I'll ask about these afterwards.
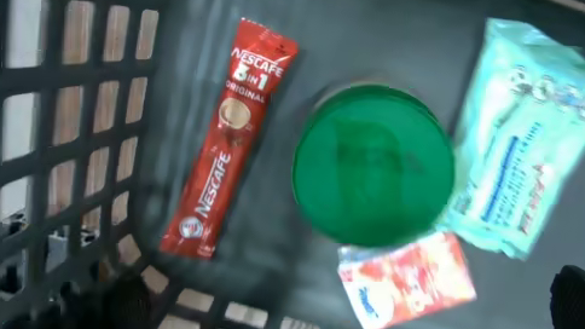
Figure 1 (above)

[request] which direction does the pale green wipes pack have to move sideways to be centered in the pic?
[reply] Left
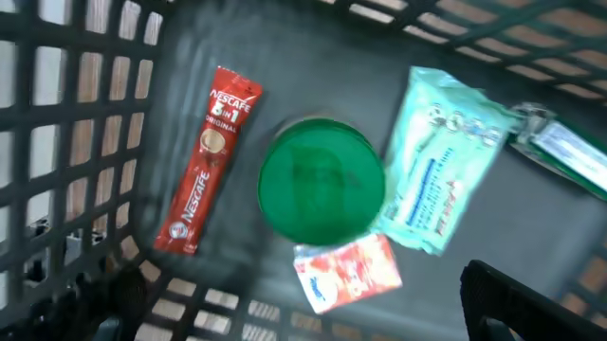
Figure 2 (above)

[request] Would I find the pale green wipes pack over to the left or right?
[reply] Right
